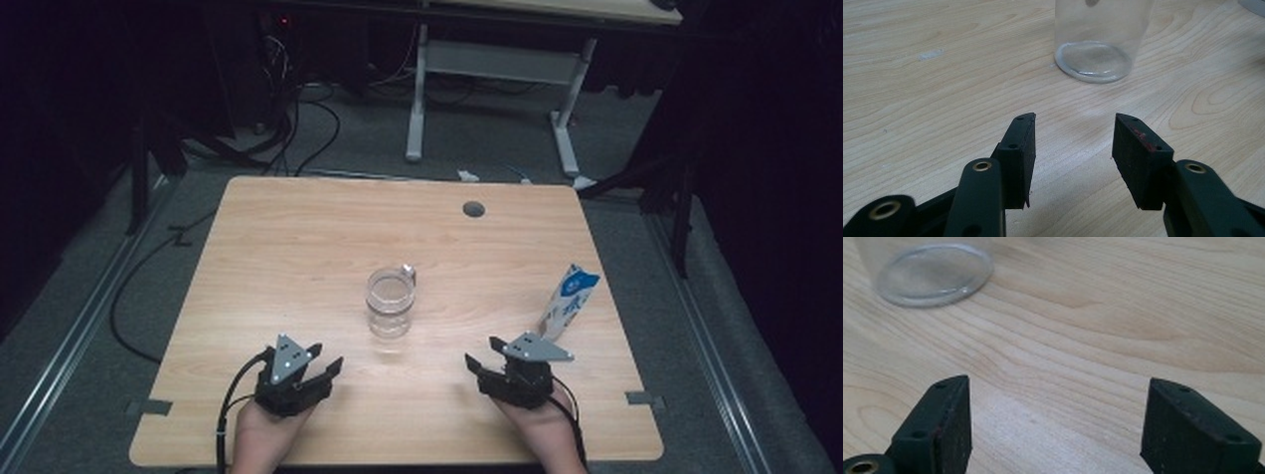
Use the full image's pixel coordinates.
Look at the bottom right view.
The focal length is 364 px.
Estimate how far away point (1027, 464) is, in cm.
14.7
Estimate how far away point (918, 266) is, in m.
0.188
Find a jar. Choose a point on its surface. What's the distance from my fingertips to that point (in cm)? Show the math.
Where the fingertips would meet: pixel (1056, 413), depth ≈ 11.2 cm
Jar: pixel (920, 249), depth ≈ 18.0 cm
Ahead = object depth − fingertip depth = 18.0 − 11.2 = 6.8 cm
Right of the fingertips ≈ -6.2 cm
Down from the fingertips ≈ -7.8 cm
Distance = √(ahead² + right² + down²) = √(6.8² + (-6.2)² + (-7.8)²) = 12.1 cm
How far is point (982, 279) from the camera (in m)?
0.219
